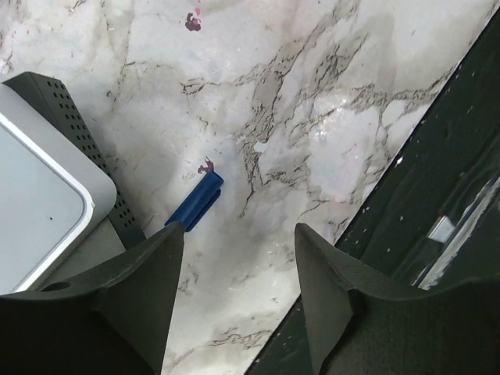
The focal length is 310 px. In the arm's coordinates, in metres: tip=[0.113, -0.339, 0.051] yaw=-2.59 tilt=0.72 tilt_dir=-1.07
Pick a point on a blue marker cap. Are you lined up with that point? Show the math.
Blue marker cap: pixel (191, 210)
Going straight down, the gripper lands at: (238, 212)
Gap right in the image: about -0.028 m
Gap up in the image: about 0.003 m
Image right, in the arm's axes = (cos(yaw), sin(yaw)) = (cos(-2.59), sin(-2.59)) = (-0.852, -0.524)
Image up, in the arm's axes = (-sin(yaw), cos(yaw)) = (0.524, -0.852)
Move = gap right * image right + gap up * image up = -0.028 * (-0.852, -0.524) + 0.003 * (0.524, -0.852) = (0.025, 0.012) m
Target = tip + move = (0.113, -0.339) + (0.025, 0.012) = (0.138, -0.327) m
Distance to move = sqrt(0.025^2 + 0.012^2) = 0.028 m
Lined up (within 0.02 m)? 0.028 >= 0.02, so no
